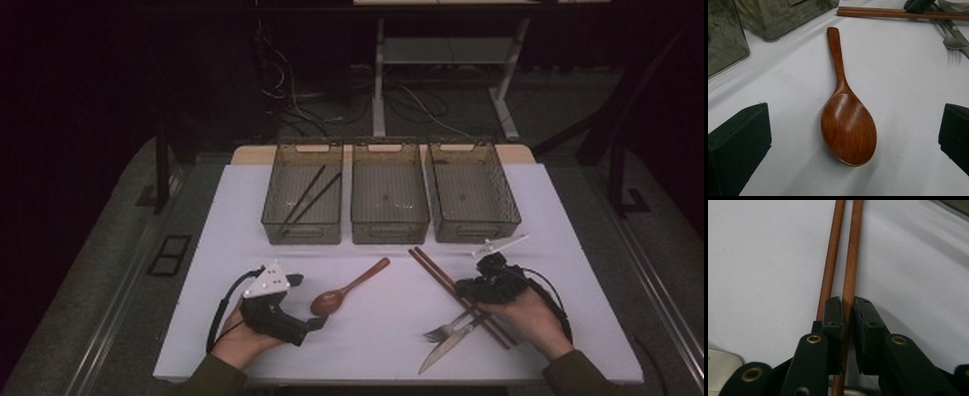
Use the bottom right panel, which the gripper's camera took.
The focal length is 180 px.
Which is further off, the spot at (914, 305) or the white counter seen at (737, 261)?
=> The white counter seen at (737, 261)
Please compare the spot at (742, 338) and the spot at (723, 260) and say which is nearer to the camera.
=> The spot at (742, 338)
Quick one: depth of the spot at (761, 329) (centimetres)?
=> 11.8 centimeters
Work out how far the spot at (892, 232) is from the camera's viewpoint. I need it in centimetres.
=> 13.0 centimeters
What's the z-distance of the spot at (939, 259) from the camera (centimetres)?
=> 12.0 centimeters
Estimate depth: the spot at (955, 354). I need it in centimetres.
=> 10.1 centimeters
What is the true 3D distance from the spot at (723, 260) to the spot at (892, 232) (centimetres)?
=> 13.6 centimeters
